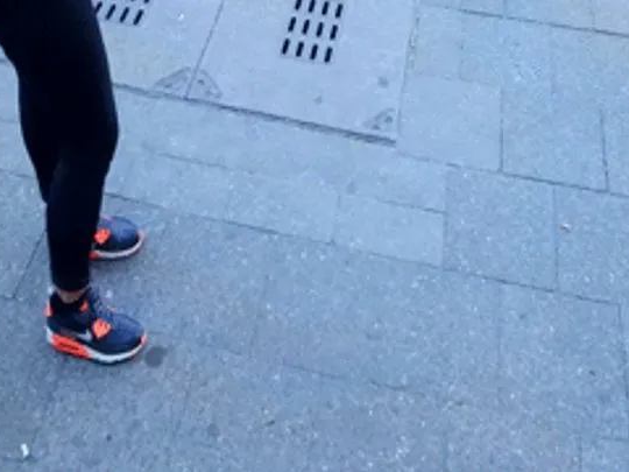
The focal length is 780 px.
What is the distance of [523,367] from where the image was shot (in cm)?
255

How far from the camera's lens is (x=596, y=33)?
11.8 ft

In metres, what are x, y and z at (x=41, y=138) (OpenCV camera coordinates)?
(-0.77, -0.28, 2.21)

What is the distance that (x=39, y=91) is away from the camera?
6.15 ft

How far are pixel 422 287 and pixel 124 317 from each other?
1.02 m

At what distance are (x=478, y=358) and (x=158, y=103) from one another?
1632 millimetres

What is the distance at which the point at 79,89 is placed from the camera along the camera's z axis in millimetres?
1853

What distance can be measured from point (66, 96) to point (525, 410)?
166cm

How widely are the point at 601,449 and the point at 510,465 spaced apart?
300mm

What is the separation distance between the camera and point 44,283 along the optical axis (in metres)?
2.65

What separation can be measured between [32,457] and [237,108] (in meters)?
1.56

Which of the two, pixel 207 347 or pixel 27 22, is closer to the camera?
pixel 27 22

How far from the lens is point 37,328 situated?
2549 mm

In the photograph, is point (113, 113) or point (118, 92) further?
point (118, 92)

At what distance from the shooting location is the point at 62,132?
1976 mm

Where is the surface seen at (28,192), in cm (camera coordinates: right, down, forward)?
(-105, -16, 286)

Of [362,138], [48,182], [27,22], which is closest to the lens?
[27,22]

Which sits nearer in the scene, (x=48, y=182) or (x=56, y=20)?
(x=56, y=20)

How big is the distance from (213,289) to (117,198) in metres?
0.54

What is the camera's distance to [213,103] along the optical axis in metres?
3.19

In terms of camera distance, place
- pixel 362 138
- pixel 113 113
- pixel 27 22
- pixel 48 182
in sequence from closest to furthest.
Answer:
1. pixel 27 22
2. pixel 113 113
3. pixel 48 182
4. pixel 362 138

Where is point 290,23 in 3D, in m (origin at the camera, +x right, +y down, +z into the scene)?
(-0.11, -0.96, 3.54)

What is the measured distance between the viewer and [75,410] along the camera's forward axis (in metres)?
2.38
